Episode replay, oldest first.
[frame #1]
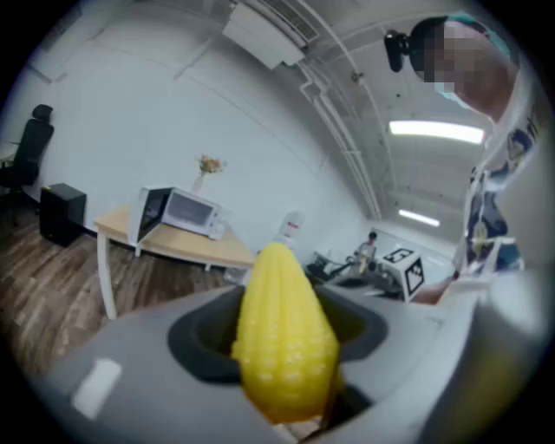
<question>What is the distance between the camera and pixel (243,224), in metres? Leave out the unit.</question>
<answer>1.83</answer>
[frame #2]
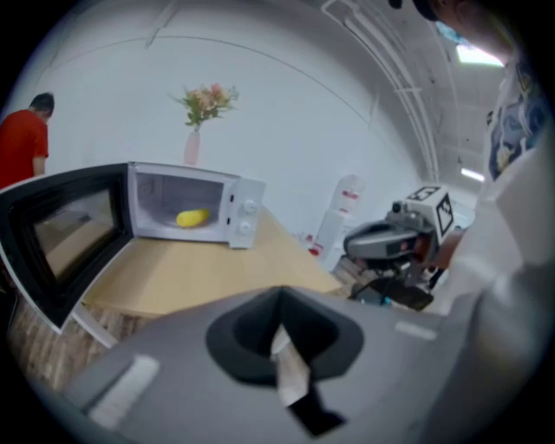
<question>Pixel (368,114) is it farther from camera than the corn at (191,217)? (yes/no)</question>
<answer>yes</answer>
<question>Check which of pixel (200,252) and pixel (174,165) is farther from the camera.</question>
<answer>pixel (200,252)</answer>
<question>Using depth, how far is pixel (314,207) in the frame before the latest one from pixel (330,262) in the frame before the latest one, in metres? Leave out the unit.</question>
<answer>1.44</answer>
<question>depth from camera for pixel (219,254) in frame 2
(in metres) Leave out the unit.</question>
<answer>0.40</answer>
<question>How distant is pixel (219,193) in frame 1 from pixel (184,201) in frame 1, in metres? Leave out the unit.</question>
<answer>0.77</answer>
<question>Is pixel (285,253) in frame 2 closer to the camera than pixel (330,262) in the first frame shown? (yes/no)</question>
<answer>yes</answer>
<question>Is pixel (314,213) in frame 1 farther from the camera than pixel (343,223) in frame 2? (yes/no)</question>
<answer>yes</answer>
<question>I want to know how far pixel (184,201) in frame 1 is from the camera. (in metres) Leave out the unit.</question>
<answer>0.76</answer>
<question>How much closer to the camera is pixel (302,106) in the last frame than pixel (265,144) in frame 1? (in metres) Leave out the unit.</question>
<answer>0.65</answer>
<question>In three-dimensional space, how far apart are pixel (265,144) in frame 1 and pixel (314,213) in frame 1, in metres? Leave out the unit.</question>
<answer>1.65</answer>
